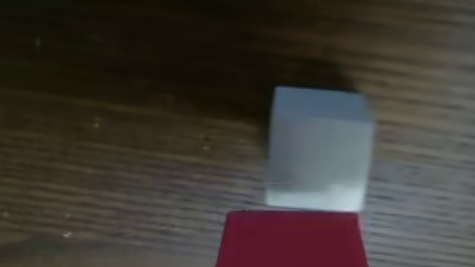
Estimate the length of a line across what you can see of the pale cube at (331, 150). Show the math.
Physical size ≈ 2.6 cm
Edge pixels: (270, 146), (371, 153)
Apparent size = √((371 − 270)² + (153 − 146)²) = 101 px
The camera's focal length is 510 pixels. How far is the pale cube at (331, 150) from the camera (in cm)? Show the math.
Distance from the camera = focal length × physical size / apparent size = 510 × 2.6 / 101 = 13.1 cm
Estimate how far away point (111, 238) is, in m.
0.169
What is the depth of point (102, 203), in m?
0.165
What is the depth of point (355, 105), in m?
0.142
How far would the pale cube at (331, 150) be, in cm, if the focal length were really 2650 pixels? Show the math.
Distance from the camera = focal length × physical size / apparent size = 2650 × 2.6 / 101 = 68.2 cm
